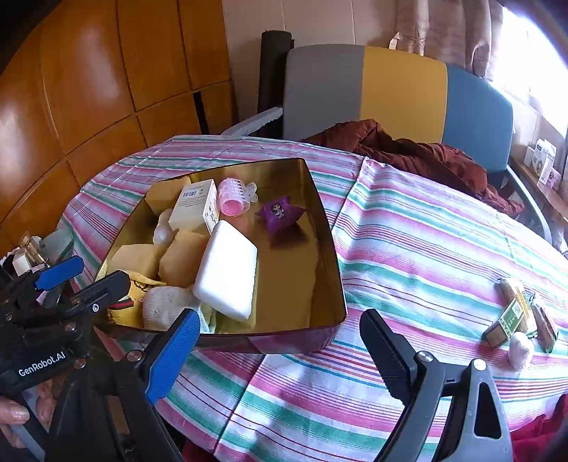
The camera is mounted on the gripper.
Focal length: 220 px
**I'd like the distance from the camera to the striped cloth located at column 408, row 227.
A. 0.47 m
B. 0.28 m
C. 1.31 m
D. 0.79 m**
B.

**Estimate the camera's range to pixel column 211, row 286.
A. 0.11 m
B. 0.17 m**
B.

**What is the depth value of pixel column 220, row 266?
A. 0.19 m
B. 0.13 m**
A.

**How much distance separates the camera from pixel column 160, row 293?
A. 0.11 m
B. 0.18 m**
B.

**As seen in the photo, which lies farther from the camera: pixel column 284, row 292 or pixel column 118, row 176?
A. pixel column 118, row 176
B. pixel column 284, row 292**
A.

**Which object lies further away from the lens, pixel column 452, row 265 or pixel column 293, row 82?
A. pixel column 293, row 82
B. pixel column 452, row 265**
A.

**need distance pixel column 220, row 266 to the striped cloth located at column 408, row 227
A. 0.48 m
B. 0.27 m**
B.

